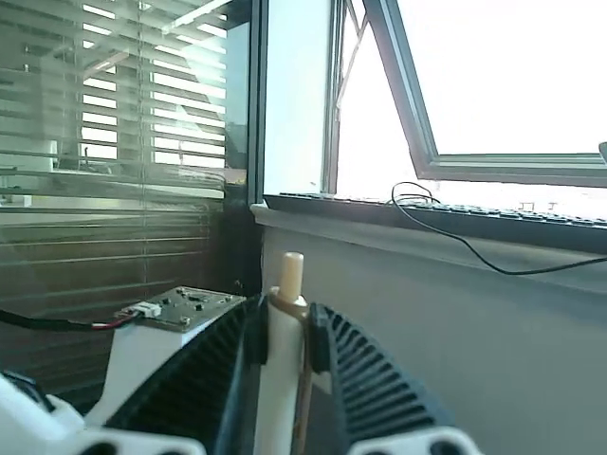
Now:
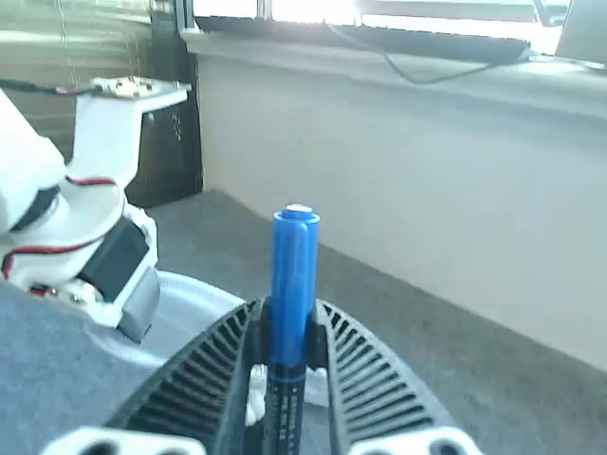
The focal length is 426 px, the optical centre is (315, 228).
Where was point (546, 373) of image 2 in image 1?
out of view
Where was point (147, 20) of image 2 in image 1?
[221, 195]
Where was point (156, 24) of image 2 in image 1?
[228, 198]
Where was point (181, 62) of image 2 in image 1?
[249, 231]
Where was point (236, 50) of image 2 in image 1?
[303, 224]
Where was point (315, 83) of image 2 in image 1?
[384, 260]
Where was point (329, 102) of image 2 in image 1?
[400, 280]
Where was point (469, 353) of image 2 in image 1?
out of view
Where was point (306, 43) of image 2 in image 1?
[376, 223]
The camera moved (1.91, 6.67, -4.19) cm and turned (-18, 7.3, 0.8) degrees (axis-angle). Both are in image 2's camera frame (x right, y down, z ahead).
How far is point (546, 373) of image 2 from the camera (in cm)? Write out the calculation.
Same point in image 1: out of view, so can't triangulate
Estimated depth ≈ 45.1 cm
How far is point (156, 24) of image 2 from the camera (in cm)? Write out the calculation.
Same point in image 1: (228, 198)
Lens distortion: small
With the camera's turn undone = (228, 198) rotated by (18, -7.3, -0.8) degrees = (158, 53)
Disparity in y = 53 - 24 = 29 px
Pixels from centre = 53 - 228 = -175 px
Depth = (focal length * move down - pixels from centre * move ahead) / disparity = (426 * 6.67 - (-175) * (-4.19)) / 29 = (2841.42 - 733.25) / 29 = 2108.17 / 29 = 72.7 cm
